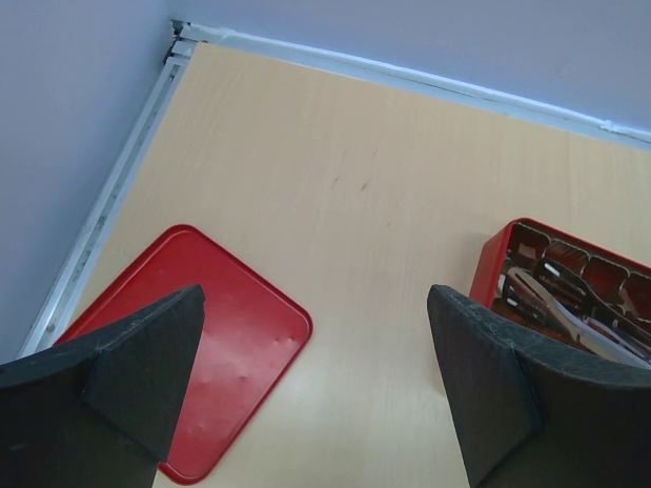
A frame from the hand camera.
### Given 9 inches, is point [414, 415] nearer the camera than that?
no

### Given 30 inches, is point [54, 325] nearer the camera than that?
yes

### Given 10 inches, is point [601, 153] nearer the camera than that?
no

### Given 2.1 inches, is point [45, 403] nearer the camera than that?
no

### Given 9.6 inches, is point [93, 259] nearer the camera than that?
no

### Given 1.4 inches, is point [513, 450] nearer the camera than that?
no

